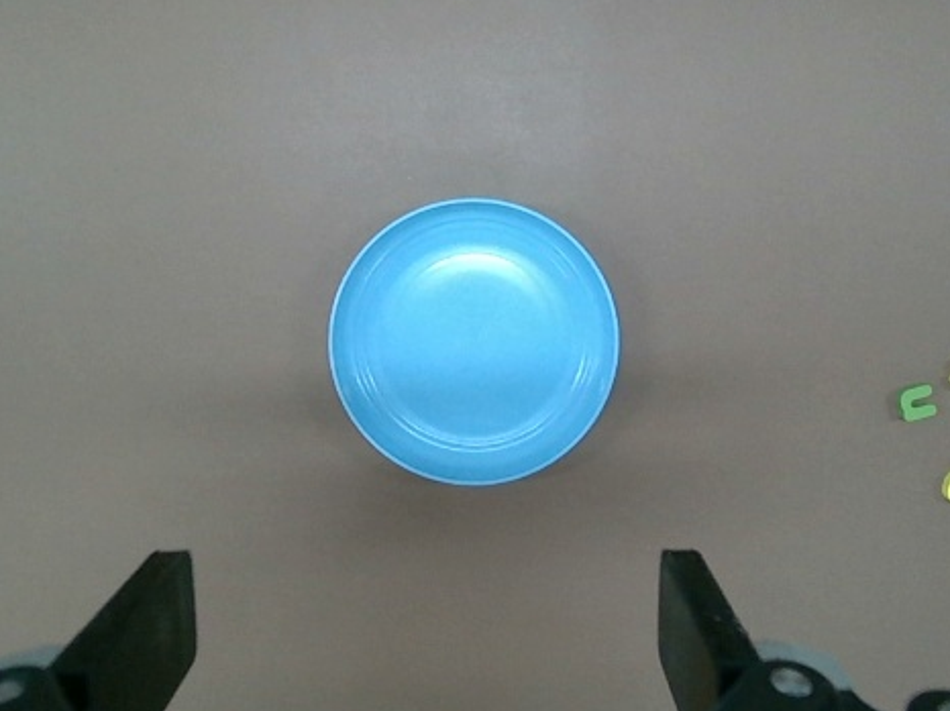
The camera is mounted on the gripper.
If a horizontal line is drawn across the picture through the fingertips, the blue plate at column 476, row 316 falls above it.
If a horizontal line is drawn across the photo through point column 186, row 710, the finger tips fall above it.
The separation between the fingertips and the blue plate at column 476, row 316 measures 39.3cm.
